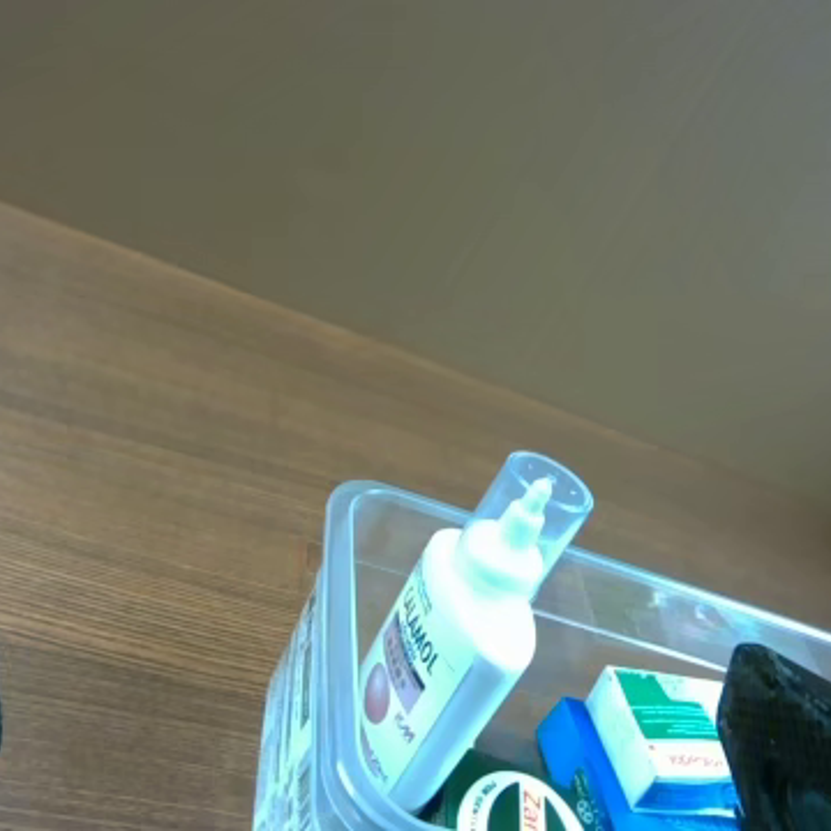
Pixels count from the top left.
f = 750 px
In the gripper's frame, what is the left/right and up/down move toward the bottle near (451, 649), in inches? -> It's 1.1 inches right and 3.7 inches down in the gripper's frame.
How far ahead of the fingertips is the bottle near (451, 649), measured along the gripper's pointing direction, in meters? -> Around 0.106 meters forward.
